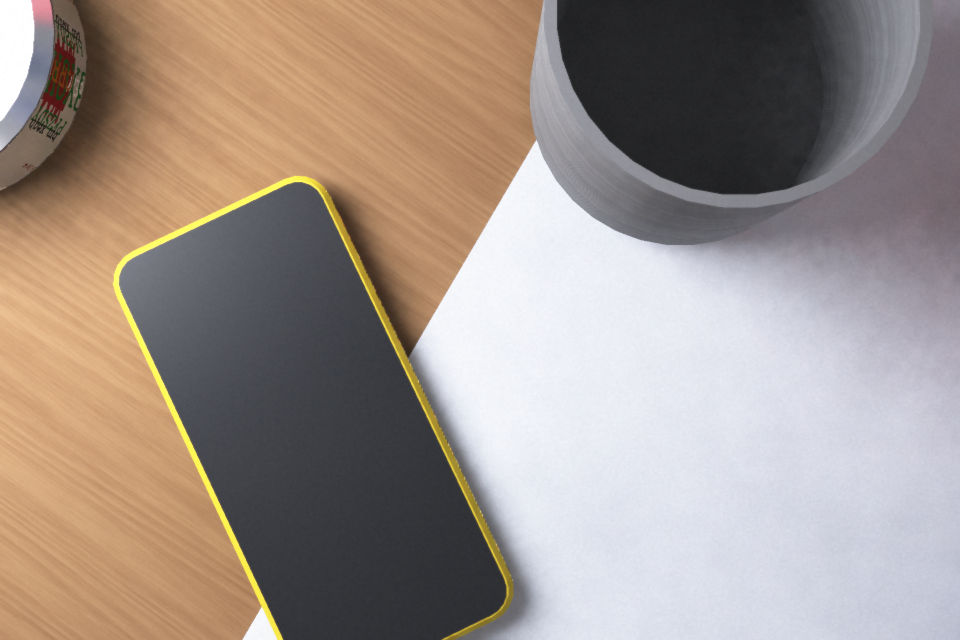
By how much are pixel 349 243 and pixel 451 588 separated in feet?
0.34

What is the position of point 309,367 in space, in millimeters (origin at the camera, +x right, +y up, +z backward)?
(-50, -14, -337)

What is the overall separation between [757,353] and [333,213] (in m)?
0.13

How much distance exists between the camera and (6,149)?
0.32 m

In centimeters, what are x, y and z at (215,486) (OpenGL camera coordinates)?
(-7.7, -4.9, -33.6)

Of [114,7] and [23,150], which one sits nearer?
[23,150]

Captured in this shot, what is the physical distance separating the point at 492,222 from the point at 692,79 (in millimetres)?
74

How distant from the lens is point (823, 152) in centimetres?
32.4

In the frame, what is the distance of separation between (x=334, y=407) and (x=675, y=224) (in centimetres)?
11.2

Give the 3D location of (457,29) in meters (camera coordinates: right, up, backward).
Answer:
(-0.007, 0.089, -0.352)

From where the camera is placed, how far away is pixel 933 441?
1.129 ft

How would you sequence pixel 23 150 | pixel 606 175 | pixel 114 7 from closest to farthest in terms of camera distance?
pixel 606 175 → pixel 23 150 → pixel 114 7

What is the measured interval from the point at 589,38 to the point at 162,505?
7.49 inches

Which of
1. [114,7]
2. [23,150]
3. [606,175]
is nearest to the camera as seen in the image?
[606,175]

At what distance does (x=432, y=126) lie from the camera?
0.35 meters

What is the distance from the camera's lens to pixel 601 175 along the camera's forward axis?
0.29 meters

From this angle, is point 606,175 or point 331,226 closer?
point 606,175

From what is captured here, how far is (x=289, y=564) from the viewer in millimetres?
334

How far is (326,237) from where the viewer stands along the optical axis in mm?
339

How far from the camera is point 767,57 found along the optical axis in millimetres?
345

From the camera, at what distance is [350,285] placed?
0.34 metres

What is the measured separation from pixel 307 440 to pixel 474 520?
54 millimetres
